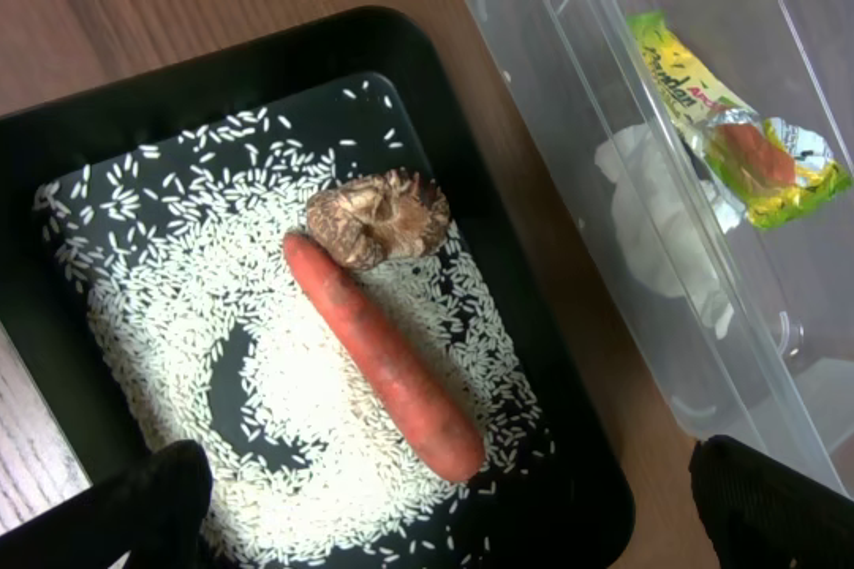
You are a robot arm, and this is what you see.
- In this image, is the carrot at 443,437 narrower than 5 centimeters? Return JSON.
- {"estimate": true}
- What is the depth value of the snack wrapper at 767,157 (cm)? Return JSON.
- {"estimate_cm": 23.0}
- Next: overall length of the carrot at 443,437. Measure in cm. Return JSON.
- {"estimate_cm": 13.4}
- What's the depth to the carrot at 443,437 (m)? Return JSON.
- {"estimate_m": 0.224}
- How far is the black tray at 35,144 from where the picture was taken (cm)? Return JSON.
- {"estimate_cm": 18.9}
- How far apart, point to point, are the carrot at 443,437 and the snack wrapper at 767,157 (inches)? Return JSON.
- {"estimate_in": 7.6}
